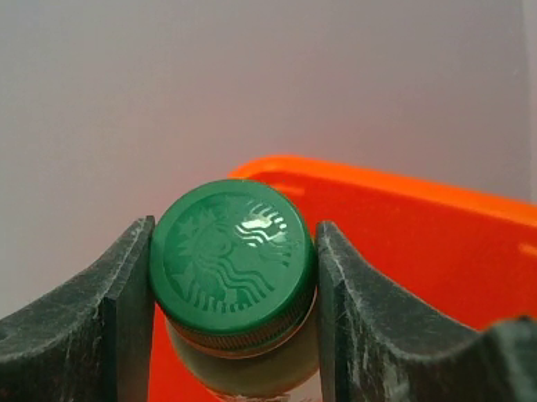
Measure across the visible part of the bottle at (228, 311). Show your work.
Real size ≈ 3.5 cm
Endpoints: (165, 314), (314, 307)
Size in the image = sqrt((314 - 165)^2 + (314 - 307)^2) = 149 px
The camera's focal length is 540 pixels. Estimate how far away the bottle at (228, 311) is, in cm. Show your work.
Distance = focal length * real size / size in the image = 540 * 3.5 / 149 = 12.7 cm
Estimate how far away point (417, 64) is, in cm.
52.4
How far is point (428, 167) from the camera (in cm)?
58.5
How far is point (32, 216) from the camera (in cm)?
48.8
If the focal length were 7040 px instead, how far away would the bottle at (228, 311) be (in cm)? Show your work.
Distance = focal length * real size / size in the image = 7040 * 3.5 / 149 = 165.4 cm
